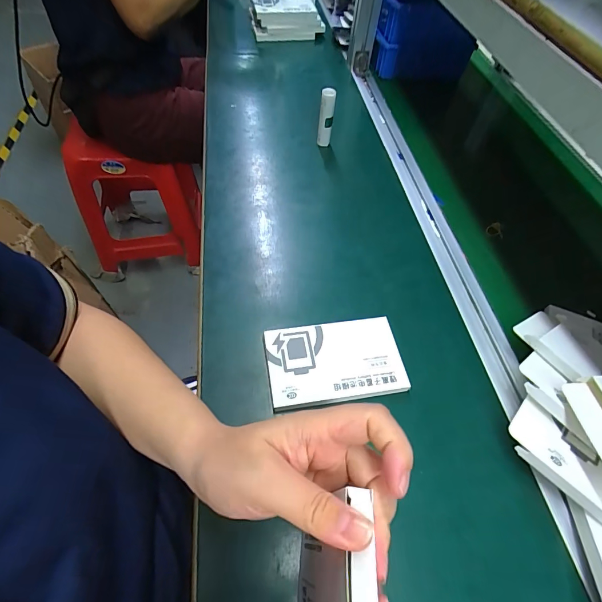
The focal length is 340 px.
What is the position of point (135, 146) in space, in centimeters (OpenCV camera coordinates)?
(-42.9, -40.0, 89.1)

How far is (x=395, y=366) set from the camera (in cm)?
35.0

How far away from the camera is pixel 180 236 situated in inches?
46.52

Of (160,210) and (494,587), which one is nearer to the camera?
(494,587)

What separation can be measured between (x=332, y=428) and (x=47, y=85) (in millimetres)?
1836

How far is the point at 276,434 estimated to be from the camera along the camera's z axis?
0.628ft

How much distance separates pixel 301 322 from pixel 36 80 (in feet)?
5.78

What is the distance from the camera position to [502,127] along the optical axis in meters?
0.77

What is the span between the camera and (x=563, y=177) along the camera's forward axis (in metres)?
0.70

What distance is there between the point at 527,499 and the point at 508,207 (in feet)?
2.25

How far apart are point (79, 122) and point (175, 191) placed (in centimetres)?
27.2

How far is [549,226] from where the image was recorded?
0.78 metres

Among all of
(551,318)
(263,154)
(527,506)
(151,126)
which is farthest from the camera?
(151,126)

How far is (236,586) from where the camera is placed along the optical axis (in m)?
0.26

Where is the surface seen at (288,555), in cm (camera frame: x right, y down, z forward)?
(-1.0, 20.0, 27.0)

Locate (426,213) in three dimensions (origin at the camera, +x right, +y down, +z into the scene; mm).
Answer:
(181, -126, 498)

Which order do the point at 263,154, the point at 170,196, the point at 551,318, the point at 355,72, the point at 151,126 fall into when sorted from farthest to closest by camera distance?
the point at 170,196
the point at 151,126
the point at 355,72
the point at 263,154
the point at 551,318

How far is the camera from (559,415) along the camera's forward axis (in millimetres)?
304

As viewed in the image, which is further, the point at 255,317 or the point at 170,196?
the point at 170,196

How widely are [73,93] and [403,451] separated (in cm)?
105.4

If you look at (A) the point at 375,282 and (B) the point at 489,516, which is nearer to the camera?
(B) the point at 489,516

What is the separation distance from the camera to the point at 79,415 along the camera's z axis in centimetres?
23.2

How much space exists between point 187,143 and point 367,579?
904mm
